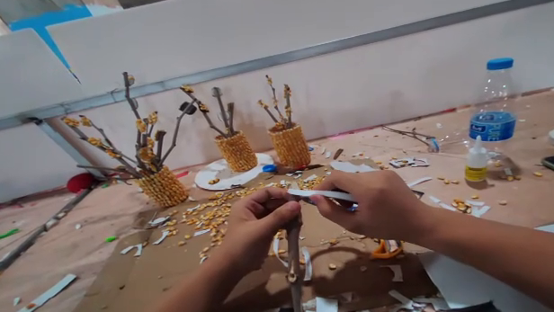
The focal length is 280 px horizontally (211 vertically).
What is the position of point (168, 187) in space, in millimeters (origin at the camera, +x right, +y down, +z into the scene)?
(-233, 91, 634)

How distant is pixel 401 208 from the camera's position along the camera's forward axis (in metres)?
0.268

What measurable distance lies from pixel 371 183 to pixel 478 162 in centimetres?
28.6

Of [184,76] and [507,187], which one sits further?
[184,76]

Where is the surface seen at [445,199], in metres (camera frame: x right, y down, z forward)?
(0.271, 0.093, 0.432)

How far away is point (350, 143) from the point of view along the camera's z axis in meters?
0.726

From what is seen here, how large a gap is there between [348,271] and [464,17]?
0.816 m

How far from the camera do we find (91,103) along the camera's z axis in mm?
787

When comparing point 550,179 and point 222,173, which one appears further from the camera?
point 222,173

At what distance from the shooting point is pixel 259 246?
0.316 metres

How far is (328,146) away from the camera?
0.732 metres

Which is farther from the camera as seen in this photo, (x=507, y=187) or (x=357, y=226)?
(x=507, y=187)

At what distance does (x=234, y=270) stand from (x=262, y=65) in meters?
0.628

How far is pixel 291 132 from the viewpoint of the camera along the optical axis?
0.612m

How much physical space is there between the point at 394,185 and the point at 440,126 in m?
0.548

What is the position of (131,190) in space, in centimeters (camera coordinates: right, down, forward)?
(-40.4, 12.9, 82.8)

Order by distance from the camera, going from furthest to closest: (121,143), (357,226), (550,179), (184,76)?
1. (121,143)
2. (184,76)
3. (550,179)
4. (357,226)

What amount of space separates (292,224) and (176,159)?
708mm

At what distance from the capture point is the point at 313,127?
2.666 ft

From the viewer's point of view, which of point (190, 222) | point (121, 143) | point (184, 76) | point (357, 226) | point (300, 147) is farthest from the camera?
point (121, 143)

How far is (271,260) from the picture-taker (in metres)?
0.408

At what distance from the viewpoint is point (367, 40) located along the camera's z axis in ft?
2.280

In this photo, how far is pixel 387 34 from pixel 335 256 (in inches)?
27.06
